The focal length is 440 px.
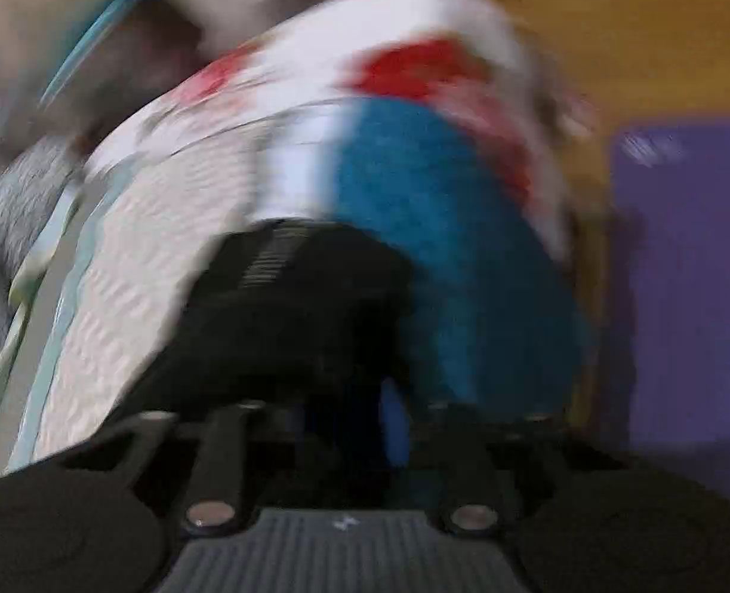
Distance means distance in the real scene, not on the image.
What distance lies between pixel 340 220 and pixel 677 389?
59.3cm

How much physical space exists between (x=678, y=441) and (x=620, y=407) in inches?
4.31

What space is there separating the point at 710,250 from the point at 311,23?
64.7 centimetres

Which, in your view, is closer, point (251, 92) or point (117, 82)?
point (251, 92)

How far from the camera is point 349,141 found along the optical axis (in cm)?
20.4

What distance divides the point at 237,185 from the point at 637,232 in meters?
0.654

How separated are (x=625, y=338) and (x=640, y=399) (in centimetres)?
9.7

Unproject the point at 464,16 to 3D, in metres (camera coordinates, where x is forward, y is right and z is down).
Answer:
(0.252, 0.069, -0.187)

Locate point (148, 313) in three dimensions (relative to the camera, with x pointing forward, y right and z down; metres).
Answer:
(0.258, -0.136, 0.012)

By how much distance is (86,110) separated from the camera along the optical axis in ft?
2.179

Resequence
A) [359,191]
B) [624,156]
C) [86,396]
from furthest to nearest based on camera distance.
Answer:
[624,156] → [86,396] → [359,191]

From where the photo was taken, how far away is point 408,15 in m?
0.245

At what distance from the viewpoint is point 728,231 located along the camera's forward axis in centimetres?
52.6

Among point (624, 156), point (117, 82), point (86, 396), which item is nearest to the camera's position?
point (86, 396)

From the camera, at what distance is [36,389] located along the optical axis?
40.7 centimetres

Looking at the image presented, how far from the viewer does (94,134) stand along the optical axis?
2.182 feet

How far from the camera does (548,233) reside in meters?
0.281

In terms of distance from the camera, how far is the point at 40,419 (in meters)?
0.367

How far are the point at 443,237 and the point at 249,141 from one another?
5.74 inches

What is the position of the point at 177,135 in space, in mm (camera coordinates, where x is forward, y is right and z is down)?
(368, -173, -149)

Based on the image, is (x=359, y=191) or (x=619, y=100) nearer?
(x=359, y=191)

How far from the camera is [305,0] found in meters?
0.424

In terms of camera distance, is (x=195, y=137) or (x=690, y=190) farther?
(x=690, y=190)
